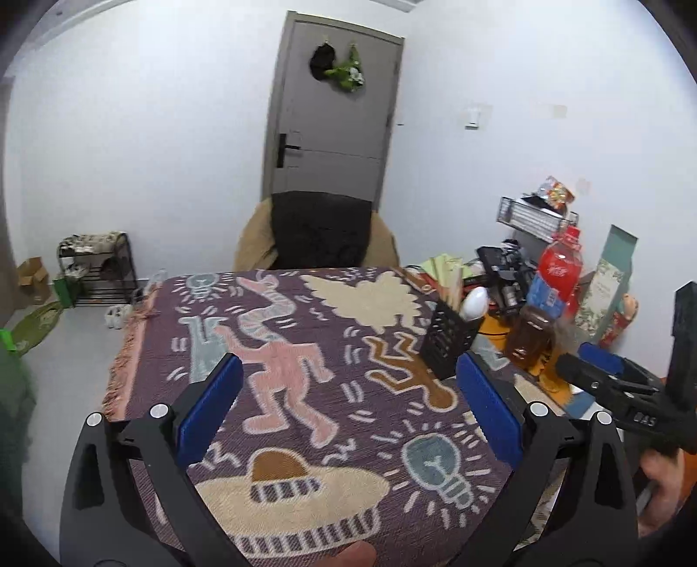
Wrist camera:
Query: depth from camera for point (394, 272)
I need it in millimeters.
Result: 766
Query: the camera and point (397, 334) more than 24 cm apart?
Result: Yes.
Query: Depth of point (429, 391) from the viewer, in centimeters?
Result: 38.8
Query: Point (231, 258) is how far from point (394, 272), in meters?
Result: 1.446
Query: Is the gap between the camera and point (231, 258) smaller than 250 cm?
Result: Yes.
